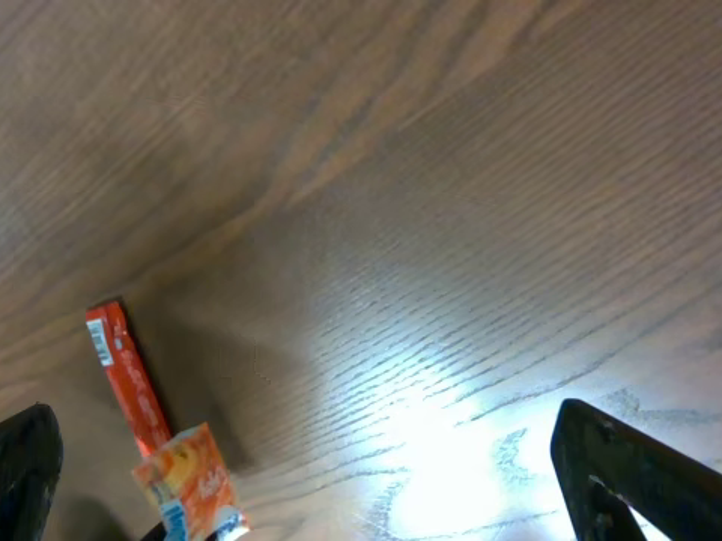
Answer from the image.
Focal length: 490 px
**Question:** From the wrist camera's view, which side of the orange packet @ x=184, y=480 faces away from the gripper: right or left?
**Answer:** left

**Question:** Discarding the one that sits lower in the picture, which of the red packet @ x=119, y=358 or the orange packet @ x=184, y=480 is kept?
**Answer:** the red packet

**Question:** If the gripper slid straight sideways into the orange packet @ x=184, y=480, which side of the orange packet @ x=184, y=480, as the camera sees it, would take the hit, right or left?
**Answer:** right

